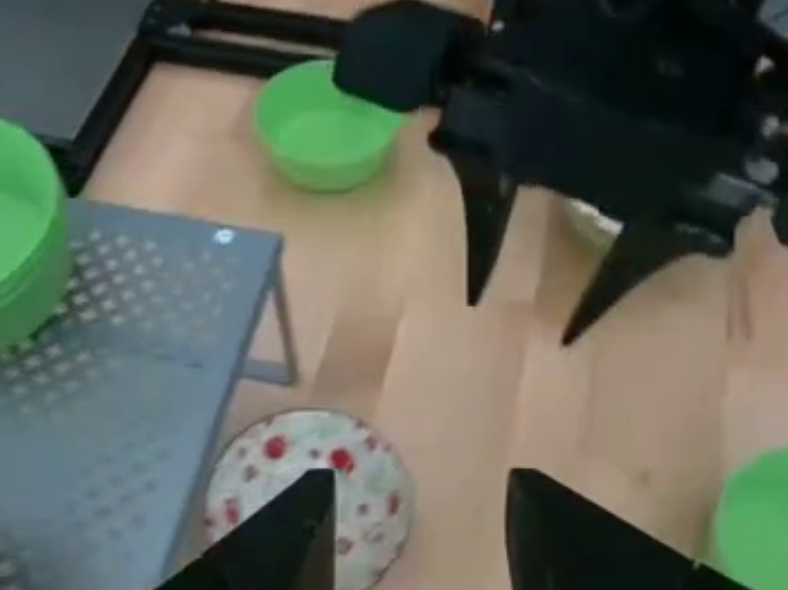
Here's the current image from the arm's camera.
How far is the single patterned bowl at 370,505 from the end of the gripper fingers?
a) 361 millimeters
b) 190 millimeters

a

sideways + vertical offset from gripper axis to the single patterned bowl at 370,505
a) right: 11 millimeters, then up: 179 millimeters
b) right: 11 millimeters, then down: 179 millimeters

b

